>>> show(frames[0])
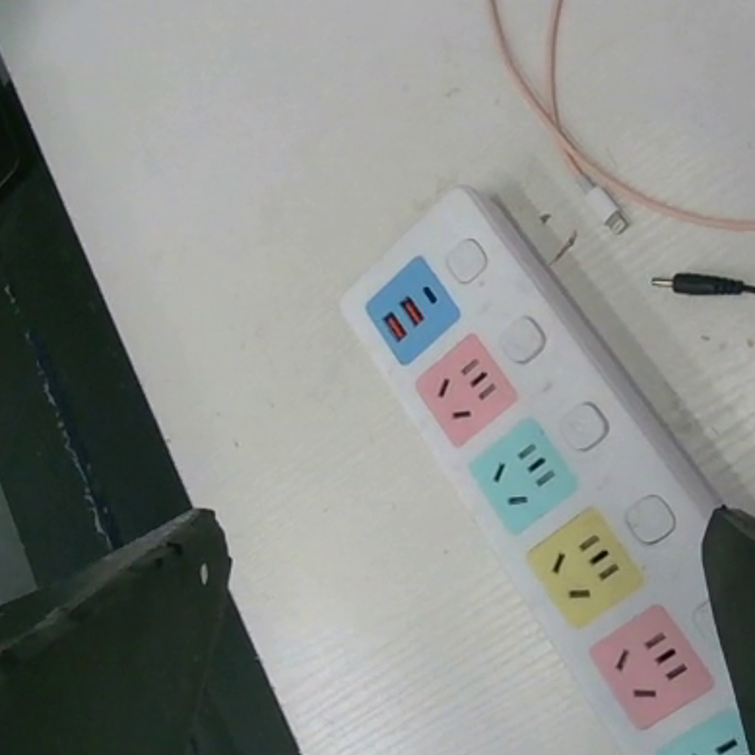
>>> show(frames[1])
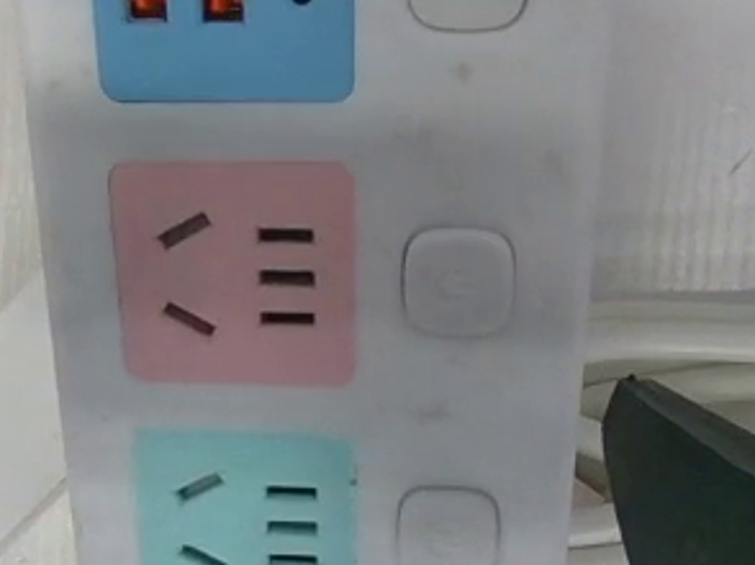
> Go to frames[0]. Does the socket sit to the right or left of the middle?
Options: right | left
right
